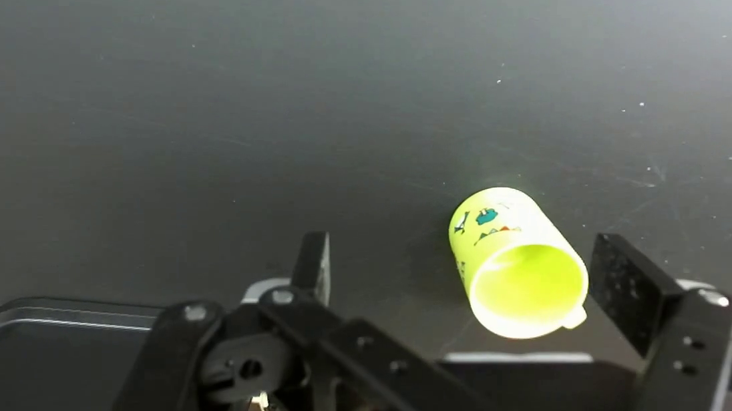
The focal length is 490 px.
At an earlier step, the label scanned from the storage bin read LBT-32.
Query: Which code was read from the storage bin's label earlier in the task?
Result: LBT-32
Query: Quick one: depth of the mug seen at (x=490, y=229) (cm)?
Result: 36.8 cm from the camera.
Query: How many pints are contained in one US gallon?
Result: Eight pints
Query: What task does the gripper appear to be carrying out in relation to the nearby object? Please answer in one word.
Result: Grasping
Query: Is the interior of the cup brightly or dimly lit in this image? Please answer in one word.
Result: Brightly
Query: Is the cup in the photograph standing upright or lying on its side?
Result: The cup is lying on its side.
